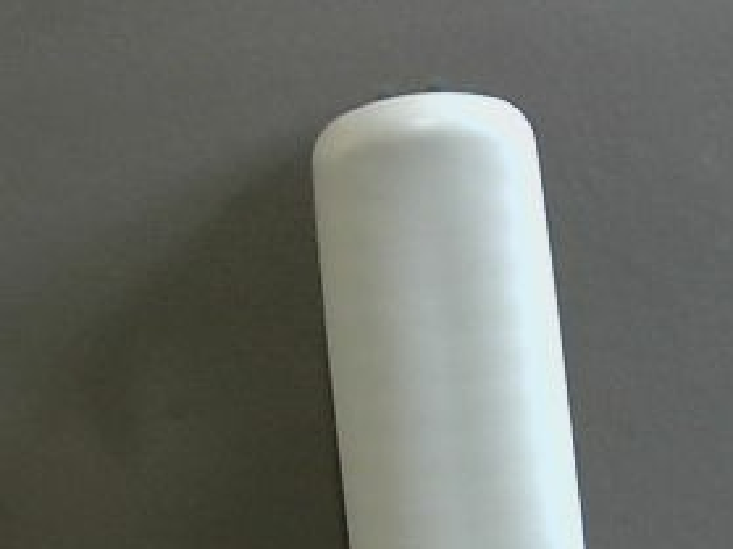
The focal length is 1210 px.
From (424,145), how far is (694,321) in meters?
0.09

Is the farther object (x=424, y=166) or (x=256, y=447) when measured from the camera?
(x=256, y=447)

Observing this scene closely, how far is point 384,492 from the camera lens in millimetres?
207

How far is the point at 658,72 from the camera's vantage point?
0.26 meters

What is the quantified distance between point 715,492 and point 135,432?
0.13m

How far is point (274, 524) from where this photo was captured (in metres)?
0.27

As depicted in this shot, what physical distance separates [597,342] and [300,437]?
68 mm

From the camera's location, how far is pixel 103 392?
26.7 centimetres

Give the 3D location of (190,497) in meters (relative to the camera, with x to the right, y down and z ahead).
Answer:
(-0.038, 0.049, 0.268)

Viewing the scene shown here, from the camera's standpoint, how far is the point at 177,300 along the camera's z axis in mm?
266

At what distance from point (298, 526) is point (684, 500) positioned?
8.4cm

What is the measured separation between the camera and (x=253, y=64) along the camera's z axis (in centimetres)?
26.3

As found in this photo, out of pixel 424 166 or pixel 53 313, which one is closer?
pixel 424 166

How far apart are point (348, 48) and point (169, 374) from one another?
0.266ft

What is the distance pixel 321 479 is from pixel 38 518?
6.2 centimetres

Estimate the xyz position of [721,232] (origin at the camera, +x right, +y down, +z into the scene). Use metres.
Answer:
(0.077, -0.009, 0.263)

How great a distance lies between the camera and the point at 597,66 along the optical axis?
0.26 meters

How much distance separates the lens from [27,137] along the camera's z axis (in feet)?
0.87

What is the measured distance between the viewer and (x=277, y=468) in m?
0.27

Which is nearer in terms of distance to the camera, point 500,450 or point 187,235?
point 500,450

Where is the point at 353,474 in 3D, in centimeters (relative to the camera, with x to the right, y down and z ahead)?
(-0.2, 3.5, 21.3)
